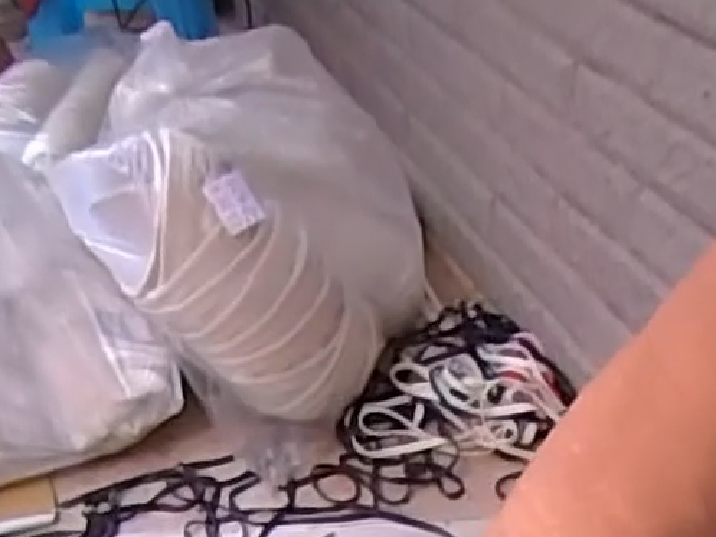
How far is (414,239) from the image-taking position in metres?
1.180

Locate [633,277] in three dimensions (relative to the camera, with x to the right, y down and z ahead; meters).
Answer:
(0.241, 0.009, 0.935)

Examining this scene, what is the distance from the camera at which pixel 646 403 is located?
0.267 m

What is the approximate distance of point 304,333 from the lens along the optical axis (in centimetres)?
97.9

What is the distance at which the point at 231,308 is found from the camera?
38.08 inches

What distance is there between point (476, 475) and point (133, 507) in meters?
0.338

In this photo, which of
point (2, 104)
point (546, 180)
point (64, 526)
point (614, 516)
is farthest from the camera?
point (2, 104)

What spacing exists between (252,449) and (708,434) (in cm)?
80.0

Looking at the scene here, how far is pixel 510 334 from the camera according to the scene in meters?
1.132

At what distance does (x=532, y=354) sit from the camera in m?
1.091

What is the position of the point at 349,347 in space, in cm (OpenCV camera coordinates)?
(-0.9, 8.0, 104.2)

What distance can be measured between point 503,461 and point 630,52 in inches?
15.83

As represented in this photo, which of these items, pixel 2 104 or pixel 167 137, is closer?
pixel 167 137

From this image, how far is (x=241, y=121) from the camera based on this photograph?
1036 millimetres

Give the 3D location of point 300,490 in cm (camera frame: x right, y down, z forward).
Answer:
(-5.7, 21.8, 100.6)

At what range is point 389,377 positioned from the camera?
113.3cm

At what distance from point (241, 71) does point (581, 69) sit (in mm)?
376

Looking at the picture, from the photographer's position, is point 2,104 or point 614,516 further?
point 2,104

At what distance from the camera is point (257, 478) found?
1.007 metres

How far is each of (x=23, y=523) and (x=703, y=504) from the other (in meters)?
0.846

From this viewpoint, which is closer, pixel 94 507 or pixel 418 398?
pixel 94 507

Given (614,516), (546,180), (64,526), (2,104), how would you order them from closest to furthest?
(614,516) → (64,526) → (546,180) → (2,104)

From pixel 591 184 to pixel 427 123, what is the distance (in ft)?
1.292
